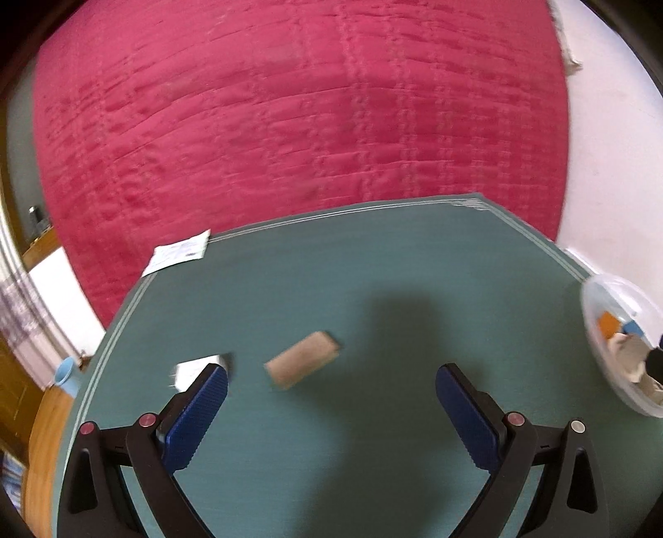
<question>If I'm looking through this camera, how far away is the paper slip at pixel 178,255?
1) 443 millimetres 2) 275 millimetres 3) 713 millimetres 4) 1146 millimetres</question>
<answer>1</answer>
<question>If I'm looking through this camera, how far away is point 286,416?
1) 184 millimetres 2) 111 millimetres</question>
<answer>1</answer>
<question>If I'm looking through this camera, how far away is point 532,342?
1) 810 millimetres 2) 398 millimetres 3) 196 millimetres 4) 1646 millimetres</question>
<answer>3</answer>
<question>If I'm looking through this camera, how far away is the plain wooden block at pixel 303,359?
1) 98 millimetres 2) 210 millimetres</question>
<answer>2</answer>
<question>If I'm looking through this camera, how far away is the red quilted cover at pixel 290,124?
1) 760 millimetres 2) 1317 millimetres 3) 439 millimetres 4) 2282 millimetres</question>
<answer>3</answer>
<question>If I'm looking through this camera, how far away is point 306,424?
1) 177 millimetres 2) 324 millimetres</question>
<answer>1</answer>
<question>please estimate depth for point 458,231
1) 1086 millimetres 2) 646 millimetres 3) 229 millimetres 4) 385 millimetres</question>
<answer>4</answer>
